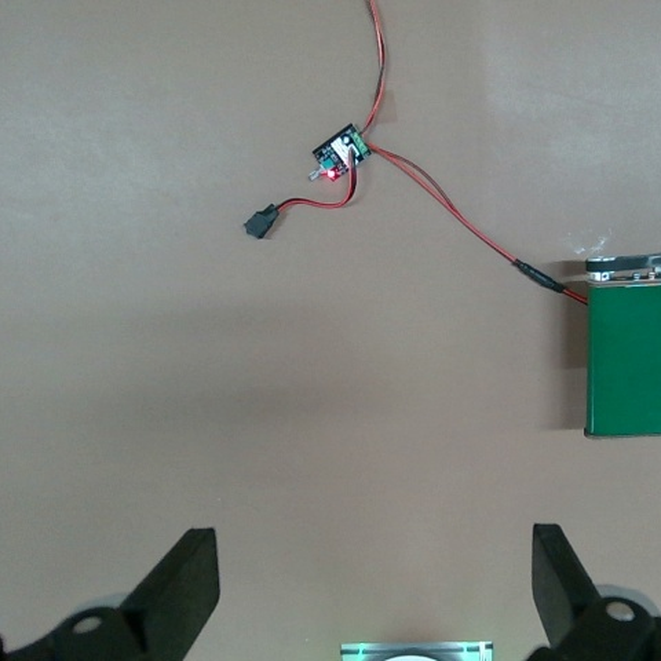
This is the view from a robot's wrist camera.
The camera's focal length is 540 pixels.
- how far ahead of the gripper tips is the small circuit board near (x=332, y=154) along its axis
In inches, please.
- 15.1 inches
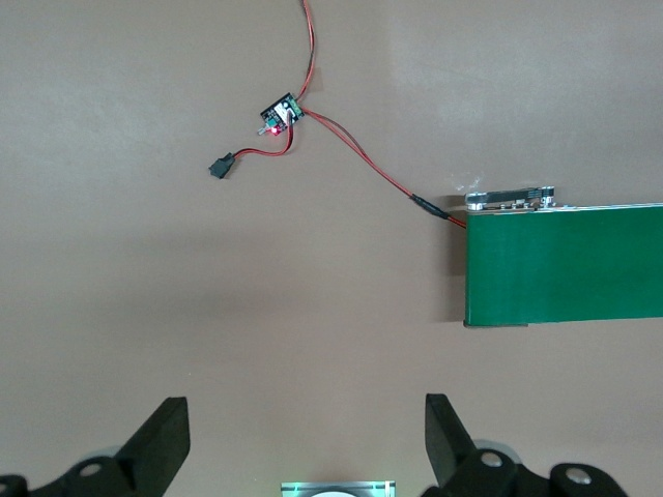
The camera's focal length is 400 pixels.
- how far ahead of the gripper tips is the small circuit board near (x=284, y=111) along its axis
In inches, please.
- 15.2 inches
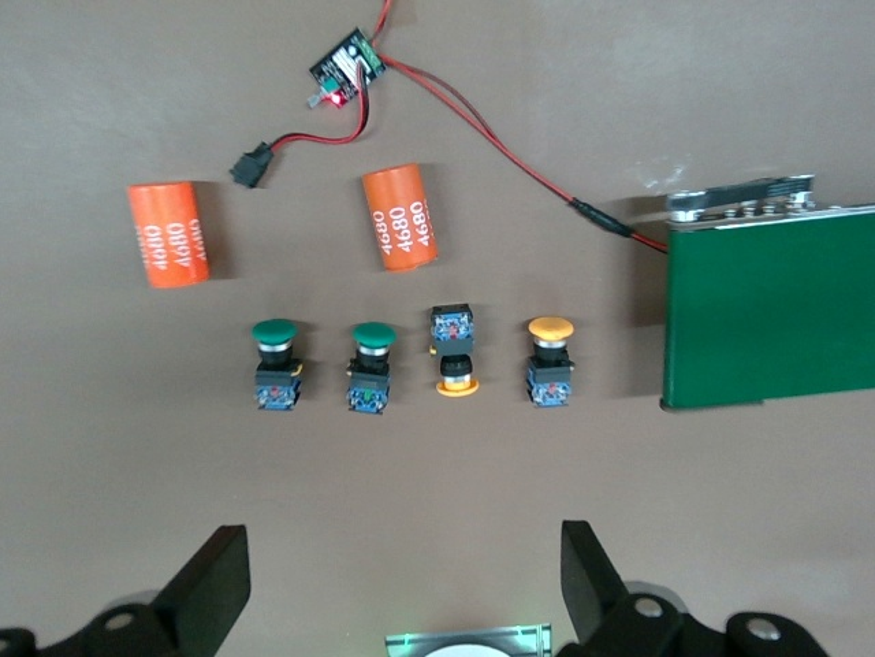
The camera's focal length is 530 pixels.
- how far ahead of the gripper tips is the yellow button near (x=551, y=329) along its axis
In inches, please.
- 11.9 inches
